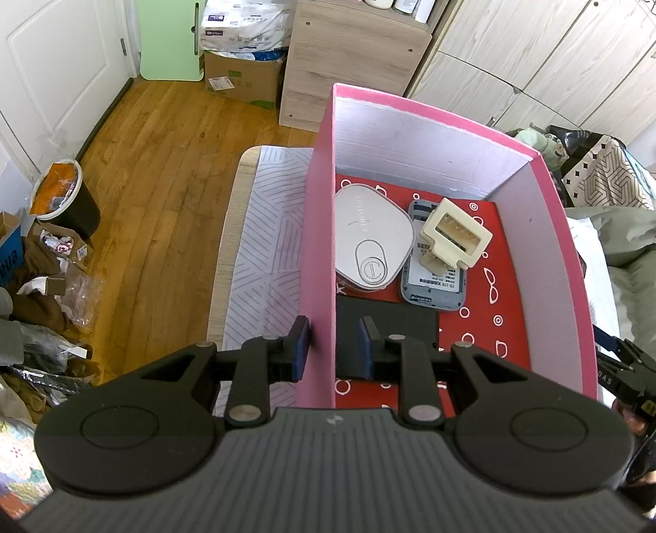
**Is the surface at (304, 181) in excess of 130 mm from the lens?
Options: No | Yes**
Yes

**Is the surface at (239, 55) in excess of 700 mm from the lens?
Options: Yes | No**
Yes

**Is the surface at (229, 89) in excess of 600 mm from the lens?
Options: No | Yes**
Yes

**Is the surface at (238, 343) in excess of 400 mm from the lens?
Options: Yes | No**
No

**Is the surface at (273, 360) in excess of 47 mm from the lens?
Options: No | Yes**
Yes

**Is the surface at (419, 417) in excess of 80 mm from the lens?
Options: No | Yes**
No

